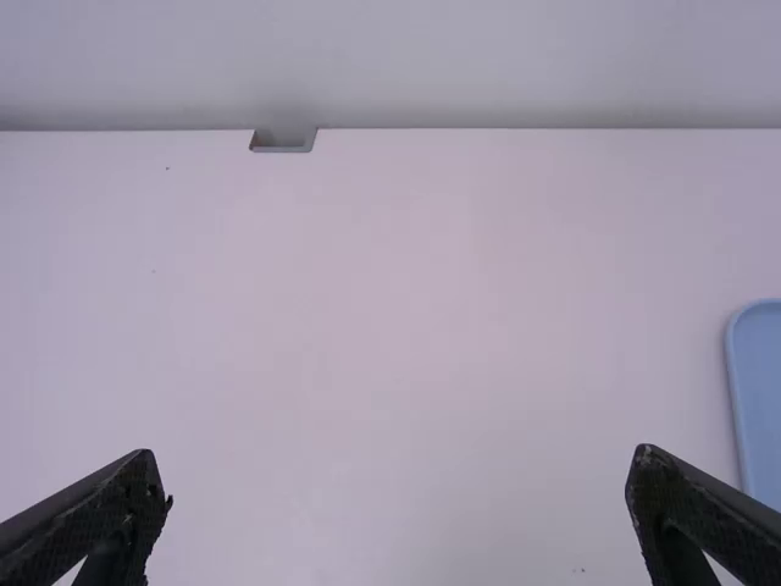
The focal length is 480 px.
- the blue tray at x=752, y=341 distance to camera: 0.314 metres.
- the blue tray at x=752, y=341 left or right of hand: Right.
